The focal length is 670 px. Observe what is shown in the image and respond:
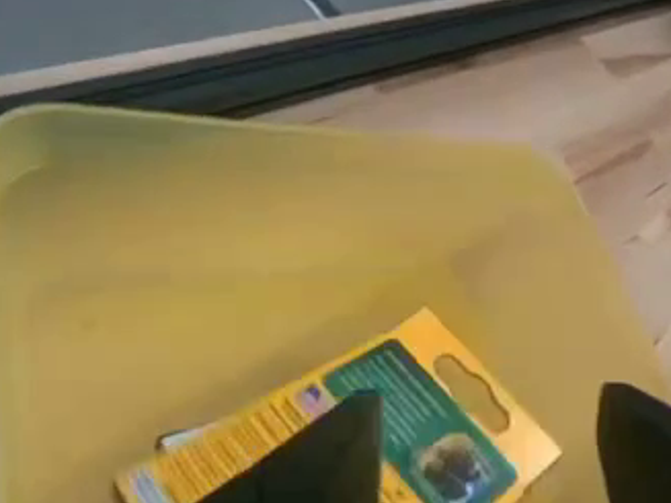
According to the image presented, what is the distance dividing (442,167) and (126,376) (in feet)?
0.425

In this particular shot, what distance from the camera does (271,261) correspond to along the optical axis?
255 mm

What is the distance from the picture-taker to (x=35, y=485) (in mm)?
186

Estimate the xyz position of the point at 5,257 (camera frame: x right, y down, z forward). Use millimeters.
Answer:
(-98, 2, 218)

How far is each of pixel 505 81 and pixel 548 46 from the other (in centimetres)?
6.8

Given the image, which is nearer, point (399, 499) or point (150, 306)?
point (399, 499)

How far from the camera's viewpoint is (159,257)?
24.0cm

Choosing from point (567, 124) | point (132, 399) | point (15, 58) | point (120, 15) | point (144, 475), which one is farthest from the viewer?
point (120, 15)

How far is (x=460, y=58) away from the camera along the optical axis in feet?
1.255

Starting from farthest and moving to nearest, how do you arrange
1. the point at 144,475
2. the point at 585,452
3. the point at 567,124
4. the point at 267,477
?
the point at 567,124 > the point at 585,452 > the point at 144,475 > the point at 267,477

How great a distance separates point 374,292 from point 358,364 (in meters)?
0.056

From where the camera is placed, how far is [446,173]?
251mm

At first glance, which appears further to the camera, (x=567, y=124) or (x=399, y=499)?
(x=567, y=124)

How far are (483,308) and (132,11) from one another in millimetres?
1606

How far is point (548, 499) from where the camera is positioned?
237mm

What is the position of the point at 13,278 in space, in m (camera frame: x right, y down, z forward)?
(-0.096, 0.009, 0.216)

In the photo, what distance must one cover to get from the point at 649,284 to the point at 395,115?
15.9 cm

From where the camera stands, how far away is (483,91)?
37.4 cm

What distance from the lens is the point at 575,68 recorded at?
43.1cm

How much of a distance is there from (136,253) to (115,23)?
1553mm

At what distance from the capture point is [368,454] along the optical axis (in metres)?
0.088

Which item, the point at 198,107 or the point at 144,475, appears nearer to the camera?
the point at 144,475

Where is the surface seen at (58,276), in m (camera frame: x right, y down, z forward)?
(-0.085, 0.008, 0.223)
